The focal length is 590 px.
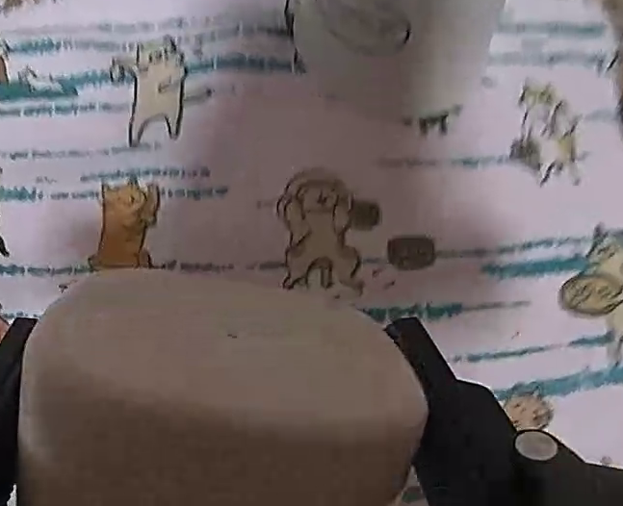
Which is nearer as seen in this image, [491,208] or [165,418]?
[165,418]

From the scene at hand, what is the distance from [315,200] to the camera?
20.8 cm

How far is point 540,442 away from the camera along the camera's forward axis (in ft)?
0.272

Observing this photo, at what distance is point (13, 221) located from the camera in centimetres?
19.9

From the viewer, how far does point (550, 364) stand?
19.0 centimetres

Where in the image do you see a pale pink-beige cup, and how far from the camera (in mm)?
(208, 496), 80 mm

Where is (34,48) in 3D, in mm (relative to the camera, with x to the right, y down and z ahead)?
(-119, -87, 224)

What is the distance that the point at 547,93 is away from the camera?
0.228 m

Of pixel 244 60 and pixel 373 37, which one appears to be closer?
pixel 373 37

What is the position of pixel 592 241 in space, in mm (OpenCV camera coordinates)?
(106, -1, 206)

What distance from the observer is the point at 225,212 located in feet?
0.674

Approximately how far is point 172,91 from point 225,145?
0.034 m

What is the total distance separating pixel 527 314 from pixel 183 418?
0.148m

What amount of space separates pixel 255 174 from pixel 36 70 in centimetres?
10.8

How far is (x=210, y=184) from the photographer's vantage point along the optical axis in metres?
0.209

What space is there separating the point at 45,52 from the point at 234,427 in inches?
8.14

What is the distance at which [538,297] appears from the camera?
19.8cm

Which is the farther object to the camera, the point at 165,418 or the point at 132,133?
the point at 132,133
